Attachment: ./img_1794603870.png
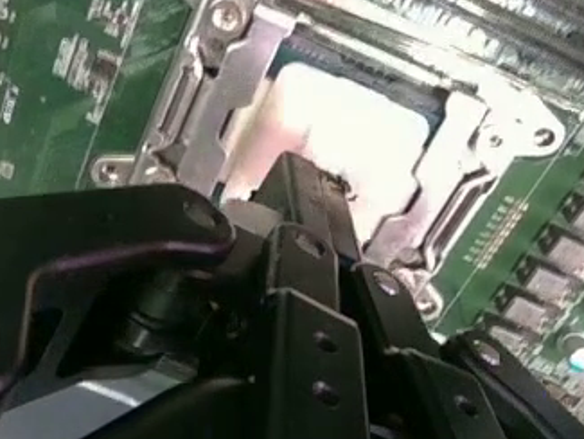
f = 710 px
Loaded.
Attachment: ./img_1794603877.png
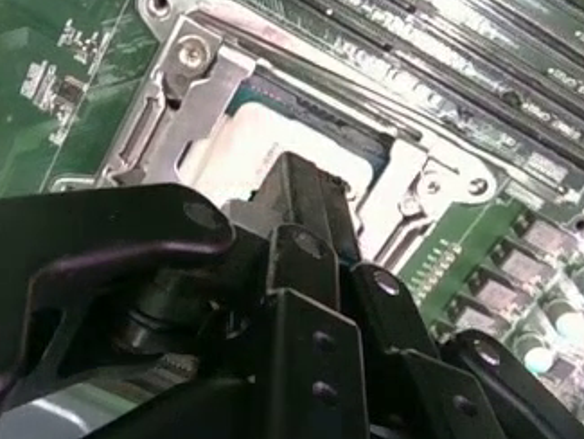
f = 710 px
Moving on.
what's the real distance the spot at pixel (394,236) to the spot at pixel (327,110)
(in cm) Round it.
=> 4 centimeters
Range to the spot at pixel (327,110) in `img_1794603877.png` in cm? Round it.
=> The spot at pixel (327,110) in `img_1794603877.png` sits about 18 centimeters away.
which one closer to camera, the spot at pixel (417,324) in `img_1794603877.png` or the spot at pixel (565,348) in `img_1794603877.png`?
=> Should be the spot at pixel (417,324) in `img_1794603877.png`.
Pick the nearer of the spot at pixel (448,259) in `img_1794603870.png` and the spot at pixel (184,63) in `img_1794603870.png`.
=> The spot at pixel (184,63) in `img_1794603870.png` is the nearer one.
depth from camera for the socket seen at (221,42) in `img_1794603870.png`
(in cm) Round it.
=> It's 17 centimeters away.
